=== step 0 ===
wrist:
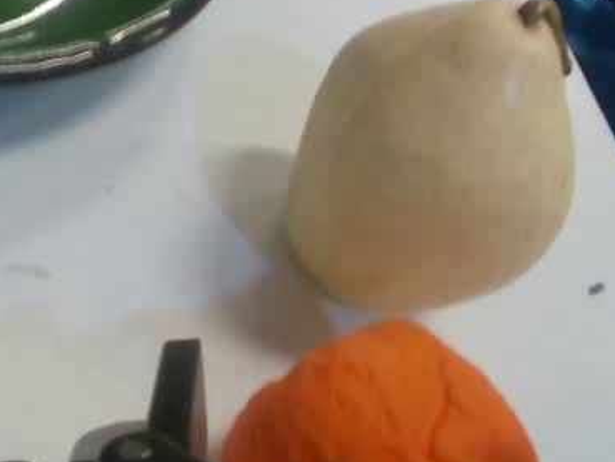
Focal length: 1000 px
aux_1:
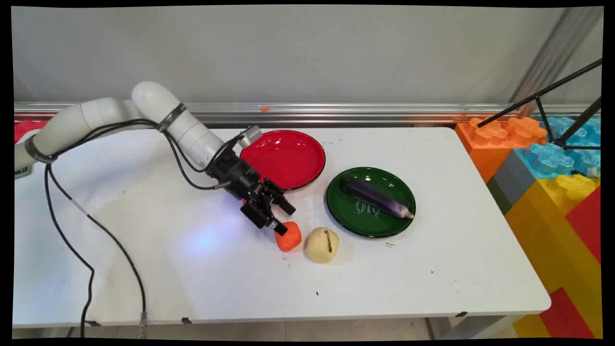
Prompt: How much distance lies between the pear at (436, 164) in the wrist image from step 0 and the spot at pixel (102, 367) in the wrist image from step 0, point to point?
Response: 9cm

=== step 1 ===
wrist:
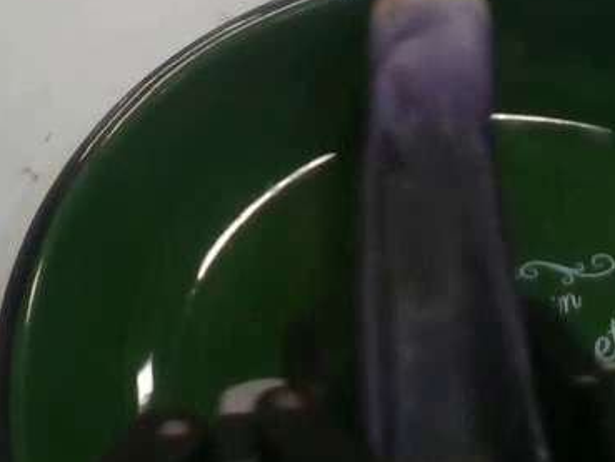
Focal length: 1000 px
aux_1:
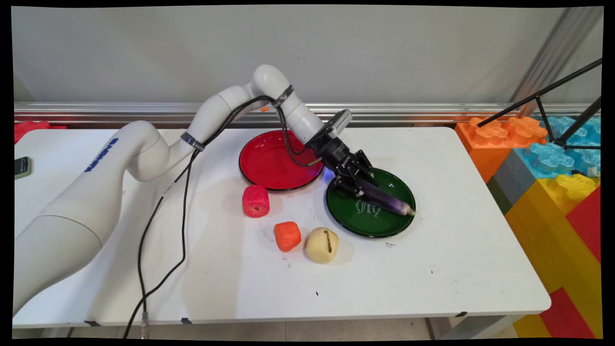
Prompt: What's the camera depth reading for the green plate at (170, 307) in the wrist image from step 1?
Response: 23cm

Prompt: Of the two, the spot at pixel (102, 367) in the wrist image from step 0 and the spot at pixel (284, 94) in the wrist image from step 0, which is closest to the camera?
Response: the spot at pixel (102, 367) in the wrist image from step 0

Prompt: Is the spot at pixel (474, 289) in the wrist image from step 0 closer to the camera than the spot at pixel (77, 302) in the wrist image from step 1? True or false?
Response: false

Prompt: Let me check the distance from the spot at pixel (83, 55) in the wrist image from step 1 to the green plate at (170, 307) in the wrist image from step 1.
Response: 10cm

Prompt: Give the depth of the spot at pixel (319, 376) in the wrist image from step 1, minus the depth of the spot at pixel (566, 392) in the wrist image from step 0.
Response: -9cm

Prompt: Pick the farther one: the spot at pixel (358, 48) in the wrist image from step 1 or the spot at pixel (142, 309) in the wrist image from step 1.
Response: the spot at pixel (358, 48) in the wrist image from step 1

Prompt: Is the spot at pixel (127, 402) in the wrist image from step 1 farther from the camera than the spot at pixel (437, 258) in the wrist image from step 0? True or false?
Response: false

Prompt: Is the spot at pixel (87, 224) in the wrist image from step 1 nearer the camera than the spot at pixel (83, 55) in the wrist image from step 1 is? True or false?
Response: true

